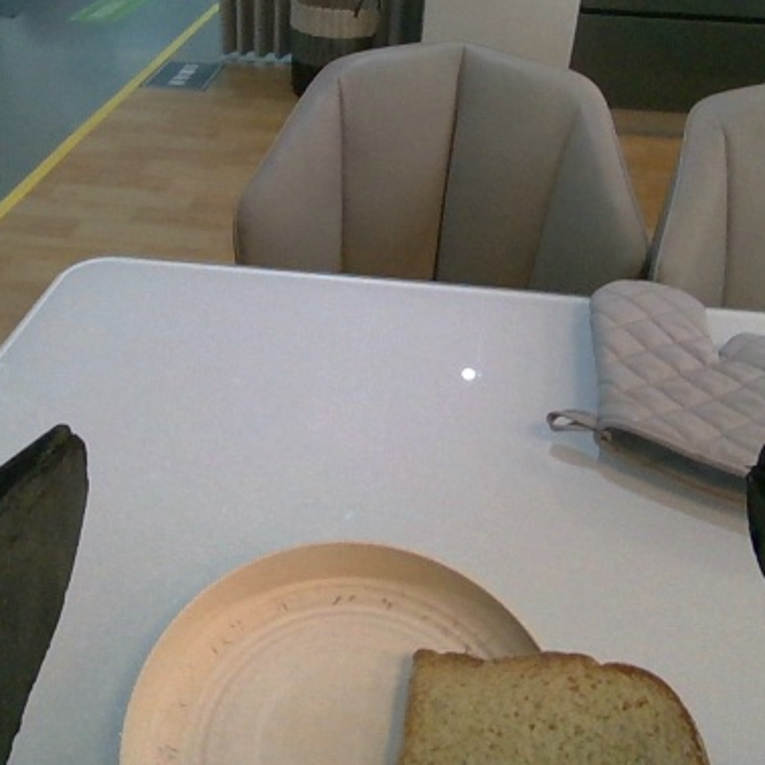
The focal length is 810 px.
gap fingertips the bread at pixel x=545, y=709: 13.8 inches
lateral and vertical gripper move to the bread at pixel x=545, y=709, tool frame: right by 3.6 inches, down by 11.8 inches
